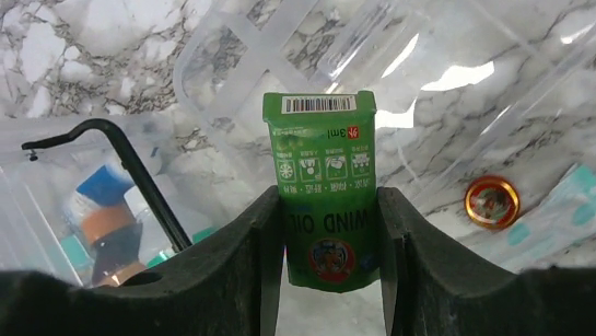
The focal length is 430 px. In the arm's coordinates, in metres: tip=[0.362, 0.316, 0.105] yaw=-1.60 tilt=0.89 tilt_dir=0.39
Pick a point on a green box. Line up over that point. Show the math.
Green box: at (322, 134)
Going straight down, the gripper lands at: (332, 194)
Offset right in the picture ≈ 0.008 m (measured parallel to the ground, though from here the point appears left of the landing spot)
Offset up in the picture ≈ 0.022 m
Picture right, in the arm's axes = (cos(yaw), sin(yaw)) = (cos(-1.60), sin(-1.60)) = (-0.029, -1.000)
Picture up, in the arm's axes = (-sin(yaw), cos(yaw)) = (1.000, -0.029)
Move = offset right × picture right + offset up × picture up = 0.008 × (-0.029, -1.000) + 0.022 × (1.000, -0.029) = (0.022, -0.009) m
Goal = tip + move = (0.362, 0.316) + (0.022, -0.009) = (0.384, 0.307) m
Distance to move = √(0.022² + (-0.009)²) = 0.024 m
Lined up before the move (within 0.02 m)? 0.024 ≥ 0.02, so no
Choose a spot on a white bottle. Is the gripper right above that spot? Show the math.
White bottle: at (156, 248)
Going straight down, the gripper lands at: (332, 194)
Offset right in the picture ≈ -0.135 m
Offset up in the picture ≈ -0.051 m
Picture right, in the arm's axes = (cos(yaw), sin(yaw)) = (cos(-1.60), sin(-1.60)) = (-0.029, -1.000)
Picture up, in the arm's axes = (-sin(yaw), cos(yaw)) = (1.000, -0.029)
Move = offset right × picture right + offset up × picture up = -0.135 × (-0.029, -1.000) + (-0.051) × (1.000, -0.029) = (-0.047, 0.136) m
Goal = tip + move = (0.362, 0.316) + (-0.047, 0.136) = (0.315, 0.452) m
Distance to move = √((-0.047)² + 0.136²) = 0.144 m
Lined up (within 0.02 m)? 0.144 ≥ 0.02, so no
